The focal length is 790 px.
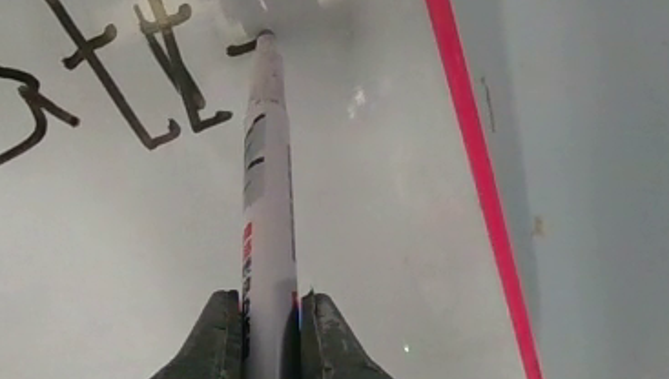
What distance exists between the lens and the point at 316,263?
9.64 inches

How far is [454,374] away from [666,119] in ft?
0.491

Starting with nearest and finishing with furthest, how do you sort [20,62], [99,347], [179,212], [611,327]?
[20,62] < [179,212] < [99,347] < [611,327]

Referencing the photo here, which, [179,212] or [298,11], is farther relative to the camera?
[179,212]

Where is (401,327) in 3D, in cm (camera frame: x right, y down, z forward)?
(2.3, 4.8, 27.1)

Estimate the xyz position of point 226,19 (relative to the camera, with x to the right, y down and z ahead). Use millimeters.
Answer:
(-27, -42, 192)

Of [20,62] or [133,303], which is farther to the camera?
[133,303]

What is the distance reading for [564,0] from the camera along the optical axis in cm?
36.1

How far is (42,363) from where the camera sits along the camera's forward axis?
253 millimetres

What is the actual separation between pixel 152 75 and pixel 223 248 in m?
0.061

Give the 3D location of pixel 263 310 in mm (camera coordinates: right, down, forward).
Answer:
(-12, 21, 133)

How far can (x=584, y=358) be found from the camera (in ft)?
1.122

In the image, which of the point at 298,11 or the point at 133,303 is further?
the point at 133,303

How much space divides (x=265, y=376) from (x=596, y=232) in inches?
10.22

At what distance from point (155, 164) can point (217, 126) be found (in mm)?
21

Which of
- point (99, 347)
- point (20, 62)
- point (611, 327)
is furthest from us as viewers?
point (611, 327)

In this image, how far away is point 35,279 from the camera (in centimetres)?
23.2

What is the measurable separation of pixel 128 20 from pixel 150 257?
0.076 meters

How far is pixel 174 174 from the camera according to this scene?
0.217 m

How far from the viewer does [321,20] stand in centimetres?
19.6

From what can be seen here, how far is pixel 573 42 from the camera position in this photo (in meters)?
0.358

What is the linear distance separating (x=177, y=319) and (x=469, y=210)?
0.324 feet

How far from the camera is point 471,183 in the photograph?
235 millimetres
